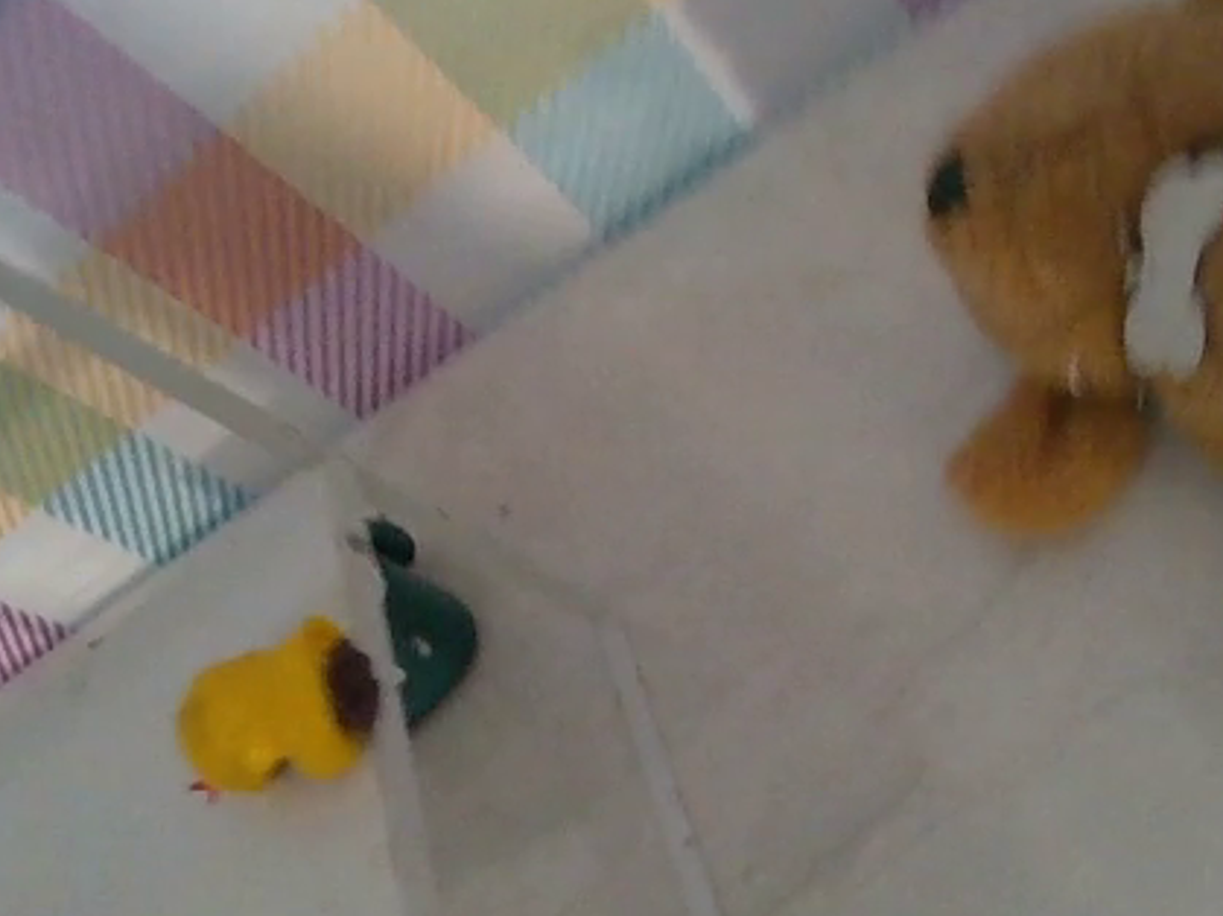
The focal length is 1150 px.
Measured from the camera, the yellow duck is 29 cm away.
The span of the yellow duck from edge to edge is 4 cm.
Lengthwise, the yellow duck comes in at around 5 cm.
